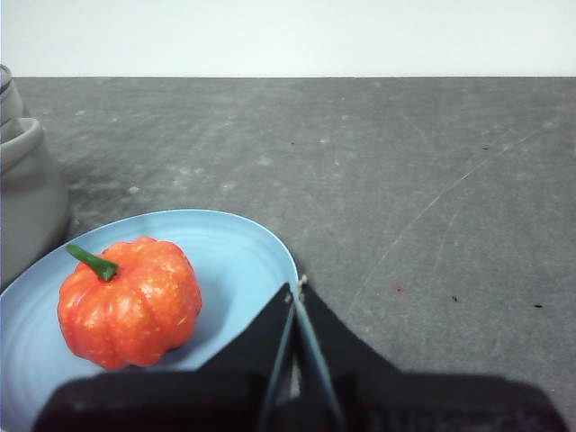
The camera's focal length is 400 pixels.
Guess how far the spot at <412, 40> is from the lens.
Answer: Approximately 26.4 inches
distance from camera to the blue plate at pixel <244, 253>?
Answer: Approximately 12.8 inches
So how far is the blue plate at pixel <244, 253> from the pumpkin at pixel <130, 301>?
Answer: Approximately 4.5 inches
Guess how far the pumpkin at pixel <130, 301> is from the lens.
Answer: Approximately 8.7 inches
